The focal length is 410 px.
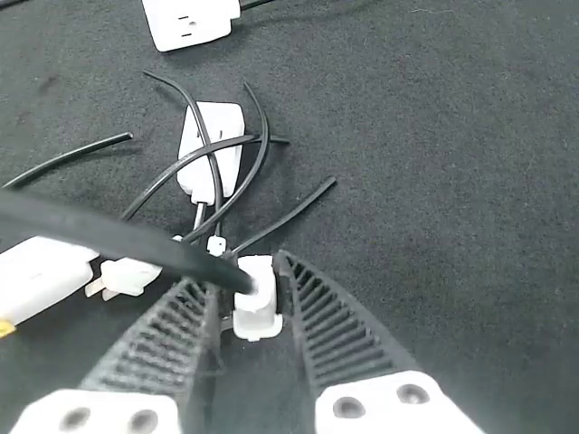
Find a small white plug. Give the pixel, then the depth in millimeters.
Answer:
(252, 307), 117 millimeters

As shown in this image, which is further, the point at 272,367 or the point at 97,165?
the point at 97,165

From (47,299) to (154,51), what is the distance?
0.538ft

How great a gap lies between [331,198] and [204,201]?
6.9 centimetres

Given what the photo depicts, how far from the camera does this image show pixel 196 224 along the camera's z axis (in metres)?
0.208

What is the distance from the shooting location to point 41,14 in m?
0.283

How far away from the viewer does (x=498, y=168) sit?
0.228 m

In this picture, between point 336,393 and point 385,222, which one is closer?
point 336,393

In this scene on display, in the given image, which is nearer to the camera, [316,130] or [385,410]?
[385,410]

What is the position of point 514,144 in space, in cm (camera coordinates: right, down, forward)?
(13.0, -3.8, 23.3)

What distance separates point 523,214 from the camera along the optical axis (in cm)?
21.8

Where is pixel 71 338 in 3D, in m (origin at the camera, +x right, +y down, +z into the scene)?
(-0.104, 0.063, 0.202)

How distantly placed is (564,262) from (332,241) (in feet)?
0.382

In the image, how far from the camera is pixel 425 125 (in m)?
0.240

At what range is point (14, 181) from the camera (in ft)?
0.757

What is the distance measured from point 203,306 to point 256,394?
4.12 inches

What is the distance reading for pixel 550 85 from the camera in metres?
0.247

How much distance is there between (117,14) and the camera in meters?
0.280
